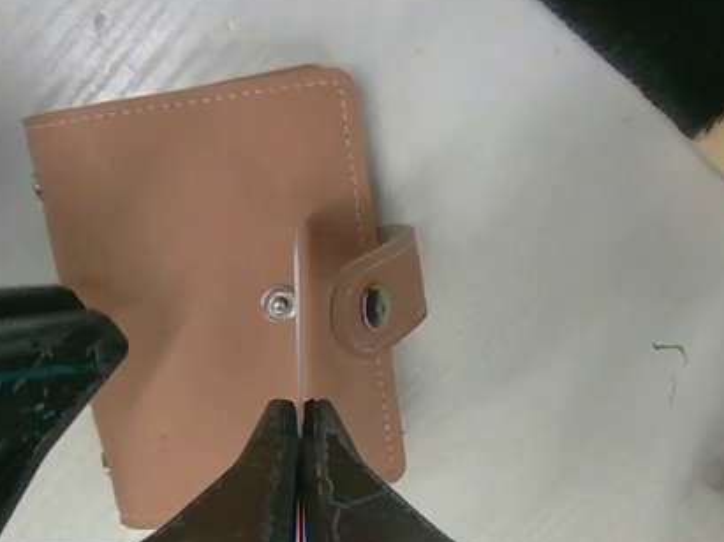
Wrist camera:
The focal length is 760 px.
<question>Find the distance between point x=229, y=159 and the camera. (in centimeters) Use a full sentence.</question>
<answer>Point x=229, y=159 is at a depth of 18.0 cm.</answer>
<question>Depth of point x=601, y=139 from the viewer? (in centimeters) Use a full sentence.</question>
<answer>Along the camera's viewing axis, point x=601, y=139 is 19.6 cm out.</answer>
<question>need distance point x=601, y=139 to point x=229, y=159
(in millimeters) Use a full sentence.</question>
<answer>Point x=601, y=139 and point x=229, y=159 are 92 mm apart.</answer>
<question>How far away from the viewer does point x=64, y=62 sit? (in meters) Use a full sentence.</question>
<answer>Relative to the camera, point x=64, y=62 sits at a depth of 0.182 m.</answer>
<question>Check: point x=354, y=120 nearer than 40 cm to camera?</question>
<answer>Yes</answer>
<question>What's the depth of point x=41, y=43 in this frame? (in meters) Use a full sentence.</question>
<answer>From where the picture was taken, point x=41, y=43 is about 0.181 m away.</answer>
